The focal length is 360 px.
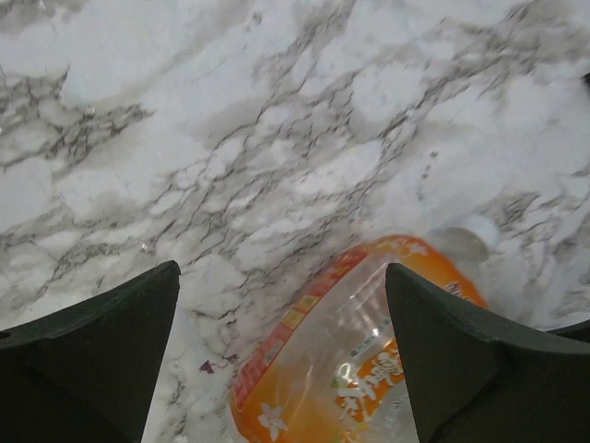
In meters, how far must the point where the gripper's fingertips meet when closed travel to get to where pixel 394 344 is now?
0.08

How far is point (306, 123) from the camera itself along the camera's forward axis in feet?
0.85

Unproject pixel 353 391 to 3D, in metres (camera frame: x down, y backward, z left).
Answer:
(0.084, -0.183, -0.028)

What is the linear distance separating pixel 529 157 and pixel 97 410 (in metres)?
0.34

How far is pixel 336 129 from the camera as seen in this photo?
265 mm

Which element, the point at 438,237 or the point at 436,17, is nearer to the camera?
the point at 438,237

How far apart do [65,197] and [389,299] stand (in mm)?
203

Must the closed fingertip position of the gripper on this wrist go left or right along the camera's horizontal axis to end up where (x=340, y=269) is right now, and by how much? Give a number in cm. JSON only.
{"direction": "right", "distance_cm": 3.1}

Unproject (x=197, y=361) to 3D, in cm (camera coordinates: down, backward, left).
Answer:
(8.6, -23.0, 6.4)

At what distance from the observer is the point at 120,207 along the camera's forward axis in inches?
8.99

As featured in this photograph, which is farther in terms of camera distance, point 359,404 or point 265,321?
point 265,321

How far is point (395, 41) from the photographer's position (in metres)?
0.28

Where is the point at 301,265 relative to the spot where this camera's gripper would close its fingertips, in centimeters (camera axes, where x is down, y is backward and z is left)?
(0.8, -10.1, -0.9)

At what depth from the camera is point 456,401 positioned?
0.08 meters

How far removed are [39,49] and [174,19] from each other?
0.09 metres

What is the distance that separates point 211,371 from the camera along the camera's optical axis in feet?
0.76

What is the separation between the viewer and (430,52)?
0.29 m

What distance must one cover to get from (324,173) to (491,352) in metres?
0.20

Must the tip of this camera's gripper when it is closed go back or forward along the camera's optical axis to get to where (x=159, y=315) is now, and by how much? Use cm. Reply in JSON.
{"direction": "back", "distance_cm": 2.1}

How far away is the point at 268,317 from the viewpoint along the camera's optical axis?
242 mm

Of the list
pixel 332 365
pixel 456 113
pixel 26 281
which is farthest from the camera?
pixel 456 113

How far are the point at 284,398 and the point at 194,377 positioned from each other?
81 millimetres

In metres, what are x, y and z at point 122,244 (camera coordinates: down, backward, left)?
(0.011, -0.227, 0.111)

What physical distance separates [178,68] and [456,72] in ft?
0.71

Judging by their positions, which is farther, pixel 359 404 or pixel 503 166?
pixel 503 166

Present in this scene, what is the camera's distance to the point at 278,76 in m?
0.26

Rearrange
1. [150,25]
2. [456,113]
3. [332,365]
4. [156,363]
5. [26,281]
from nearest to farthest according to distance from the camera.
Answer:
[156,363], [332,365], [26,281], [150,25], [456,113]
